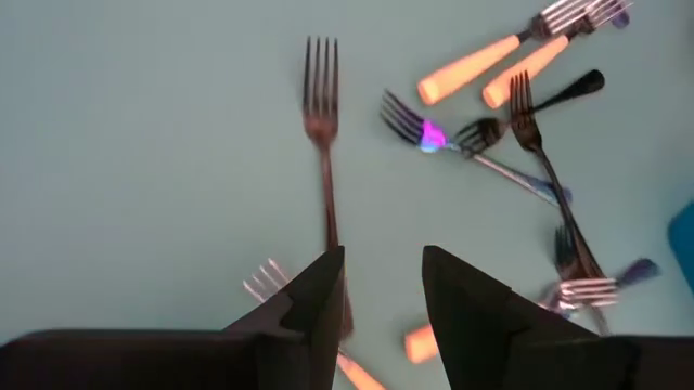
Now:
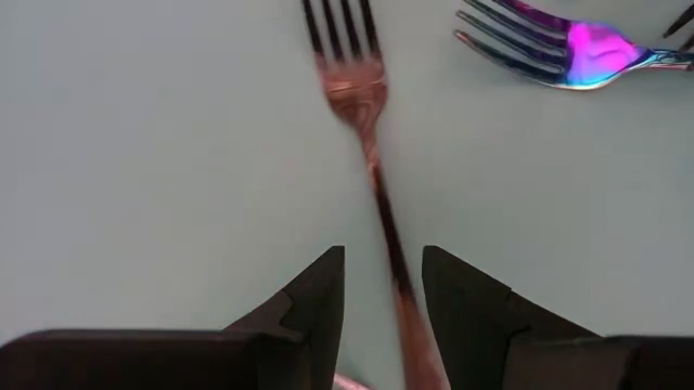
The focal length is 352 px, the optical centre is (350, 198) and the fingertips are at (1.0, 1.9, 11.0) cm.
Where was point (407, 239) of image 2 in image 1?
[340, 222]
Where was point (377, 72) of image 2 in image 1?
[334, 122]
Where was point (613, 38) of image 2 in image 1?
[439, 131]
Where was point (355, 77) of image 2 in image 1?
[323, 122]
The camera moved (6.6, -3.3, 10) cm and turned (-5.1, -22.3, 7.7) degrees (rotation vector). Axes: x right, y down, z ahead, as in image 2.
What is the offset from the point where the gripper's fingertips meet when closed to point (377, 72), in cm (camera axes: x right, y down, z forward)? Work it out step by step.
Match in image 1: (334, 122)
Lens distortion: small
Corrected for the turn = (334, 122) rotated by (5.1, 22.3, -7.7) degrees = (463, 76)
Parallax in x = 463 - 377 = 86 px
Pixels from centre = 463 - 350 = 113 px
Depth = (focal length · move right - pixels from centre · move ahead) / parallax = (352 · 6.6 - 113 · 10) / 86 = (2323.2 - 1130) / 86 = 1193.2 / 86 = 13.9 cm
Right of the camera = (x - centre x) · depth / focal length = (377 - 350) · 13.9 / 352 = 1.1 cm
Down from the camera = (y - centre y) · depth / focal length = (72 - 198) · 13.9 / 352 = -5.0 cm
From the fingertips = (right, down, depth) - fingertips = (1.1, -5.0, 13.9) - (1.0, 1.9, 11.0) = (0.1, -6.9, 2.9) cm
Between the fingers? no
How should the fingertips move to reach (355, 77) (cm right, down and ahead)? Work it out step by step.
Match in image 1: (323, 122)
Lens distortion: small
Corrected for the turn = (323, 122) rotated by (5.1, 22.3, -7.7) degrees = (451, 79)
Parallax in x = 451 - 355 = 96 px
Pixels from centre = 451 - 350 = 101 px
Depth = (focal length · move right - pixels from centre · move ahead) / parallax = (352 · 6.6 - 101 · 10) / 96 = (2323.2 - 1010) / 96 = 1313.2 / 96 = 13.7 cm
Right of the camera = (x - centre x) · depth / focal length = (355 - 350) · 13.7 / 352 = 0.2 cm
Down from the camera = (y - centre y) · depth / focal length = (77 - 198) · 13.7 / 352 = -4.7 cm
From the fingertips = (right, down, depth) - fingertips = (0.2, -4.7, 13.7) - (1.0, 1.9, 11.0) = (-0.8, -6.6, 2.7) cm
Between the fingers? no
